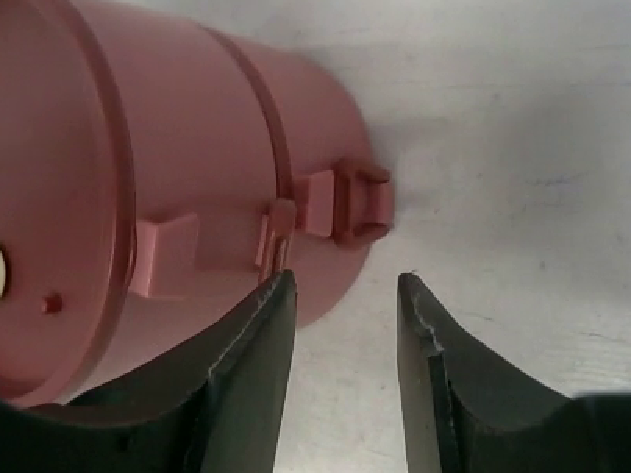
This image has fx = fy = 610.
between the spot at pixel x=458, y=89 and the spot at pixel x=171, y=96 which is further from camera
the spot at pixel x=458, y=89
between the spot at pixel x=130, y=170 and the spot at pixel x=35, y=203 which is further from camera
the spot at pixel x=35, y=203
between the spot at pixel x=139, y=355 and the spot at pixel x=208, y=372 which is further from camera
the spot at pixel x=139, y=355
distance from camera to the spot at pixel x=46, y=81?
19.3 centimetres
